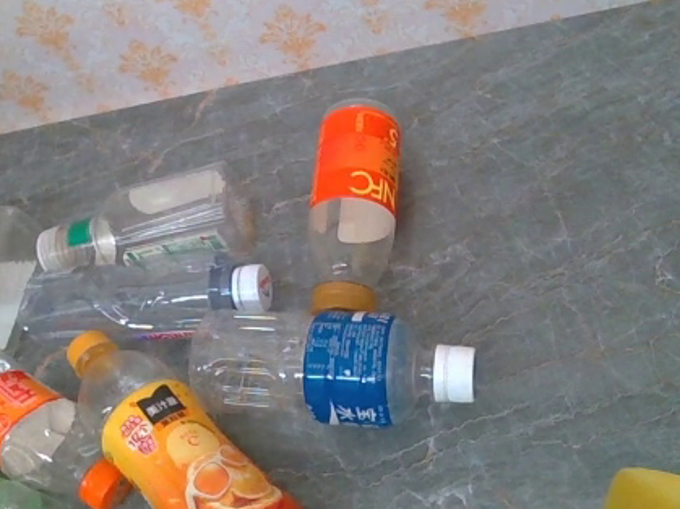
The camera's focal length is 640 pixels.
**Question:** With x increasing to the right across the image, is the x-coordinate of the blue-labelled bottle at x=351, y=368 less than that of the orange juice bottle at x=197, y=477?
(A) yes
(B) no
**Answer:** B

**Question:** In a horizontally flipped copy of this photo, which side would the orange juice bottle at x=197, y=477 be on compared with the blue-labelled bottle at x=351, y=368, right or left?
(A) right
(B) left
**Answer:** A

